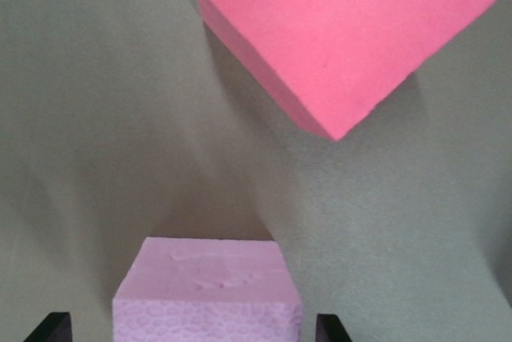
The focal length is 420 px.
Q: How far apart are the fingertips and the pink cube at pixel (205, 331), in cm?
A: about 3.6 centimetres
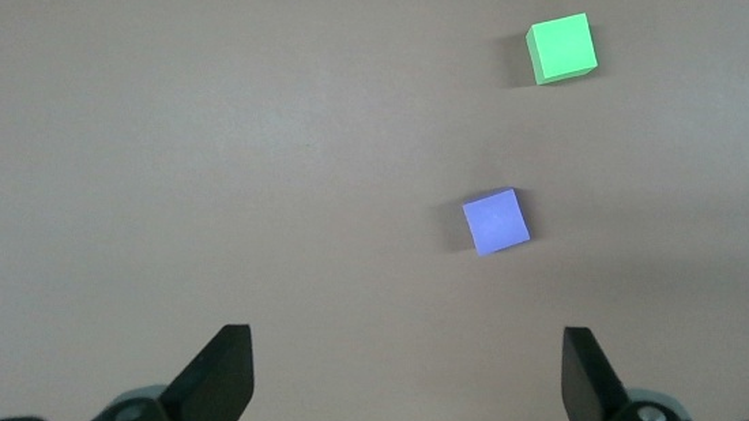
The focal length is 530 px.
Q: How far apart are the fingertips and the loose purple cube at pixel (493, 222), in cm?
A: about 42.7 centimetres
